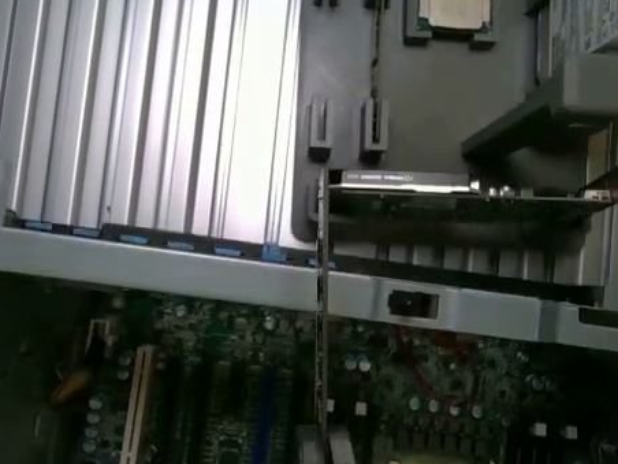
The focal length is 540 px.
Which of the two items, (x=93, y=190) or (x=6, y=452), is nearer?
(x=6, y=452)

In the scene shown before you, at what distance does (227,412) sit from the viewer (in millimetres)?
351

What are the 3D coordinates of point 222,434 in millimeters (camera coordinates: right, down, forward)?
(-57, 133, 349)

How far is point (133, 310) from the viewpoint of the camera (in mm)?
351

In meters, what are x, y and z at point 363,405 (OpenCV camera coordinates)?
(0.034, 0.109, 0.339)

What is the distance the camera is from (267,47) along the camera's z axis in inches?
15.42

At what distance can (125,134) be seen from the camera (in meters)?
0.378

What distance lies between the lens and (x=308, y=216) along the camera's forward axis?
376mm

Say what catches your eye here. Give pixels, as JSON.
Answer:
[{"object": "ram", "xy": [324, 318]}]

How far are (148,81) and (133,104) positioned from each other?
0.066 feet

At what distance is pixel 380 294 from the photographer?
211 mm

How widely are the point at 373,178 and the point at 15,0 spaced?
0.965ft

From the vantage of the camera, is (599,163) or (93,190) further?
(599,163)

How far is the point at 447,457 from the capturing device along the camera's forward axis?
0.356 metres

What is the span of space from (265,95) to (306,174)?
0.067 metres

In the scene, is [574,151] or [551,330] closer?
[551,330]

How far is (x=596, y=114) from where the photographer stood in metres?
0.247
